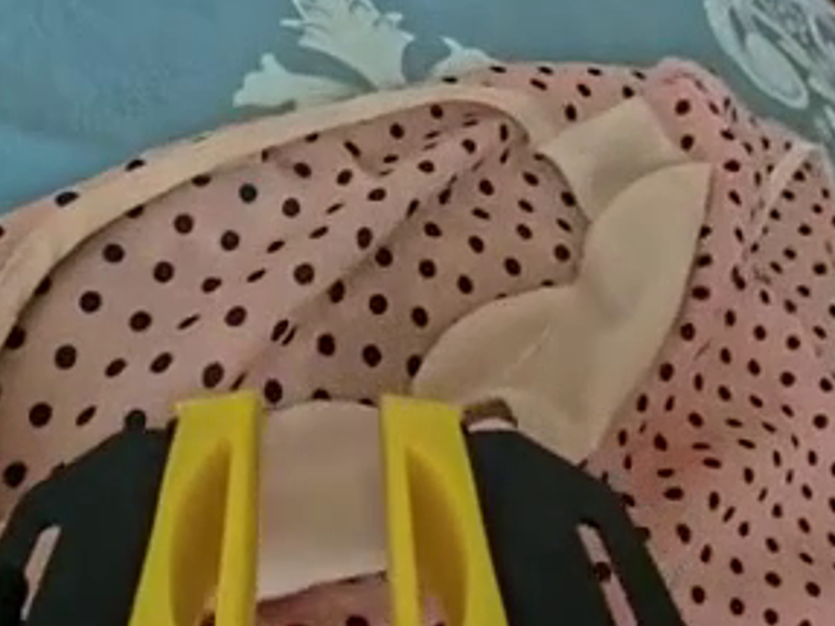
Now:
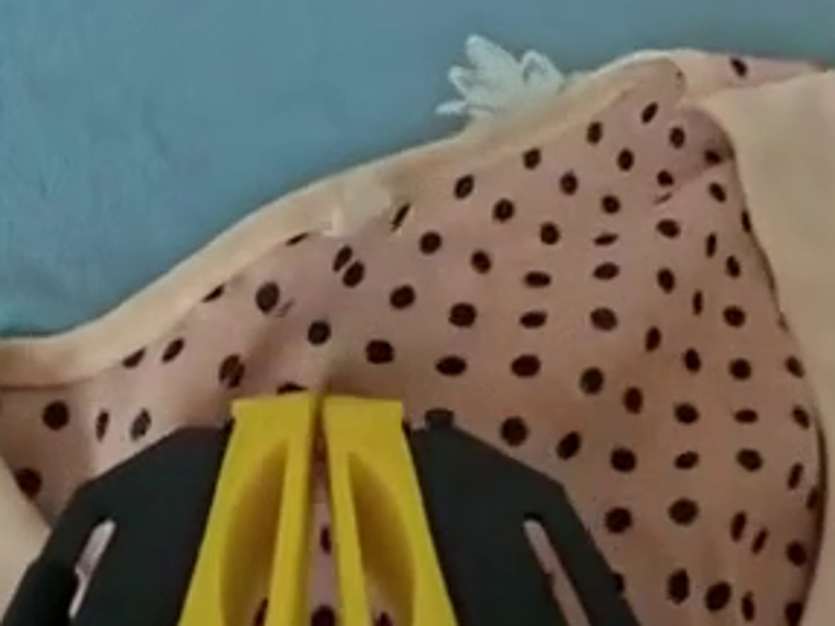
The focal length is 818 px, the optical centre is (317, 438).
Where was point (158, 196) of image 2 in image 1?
[68, 54]
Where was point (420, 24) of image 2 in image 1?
out of view
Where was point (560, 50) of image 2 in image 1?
out of view
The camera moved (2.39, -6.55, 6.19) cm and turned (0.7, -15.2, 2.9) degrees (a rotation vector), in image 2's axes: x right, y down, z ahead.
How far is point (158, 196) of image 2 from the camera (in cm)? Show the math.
In image 1: (68, 54)
Lens distortion: too large to triangulate
Estimated depth ≈ 23.7 cm
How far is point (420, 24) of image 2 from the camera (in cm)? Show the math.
In image 1: out of view, so can't triangulate
Estimated depth ≈ 27.3 cm
